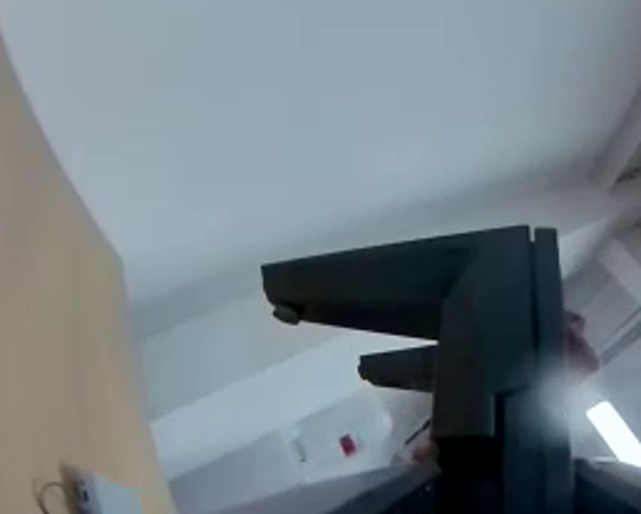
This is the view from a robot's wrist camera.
The actual distance between the spot at pixel (x=229, y=73) and the spot at pixel (x=286, y=48) is close to 113 mm.
Looking at the spot at pixel (x=286, y=48) and the spot at pixel (x=617, y=301), the one further back is the spot at pixel (x=617, y=301).
The segment joining the spot at pixel (x=580, y=301) and the spot at pixel (x=160, y=209) has a length of 2478 mm.
The depth at the spot at pixel (x=580, y=301) is 2130 mm.
The depth of the spot at pixel (x=160, y=209) is 880 mm.
The camera sees the spot at pixel (x=254, y=373) at a depth of 1062 mm.
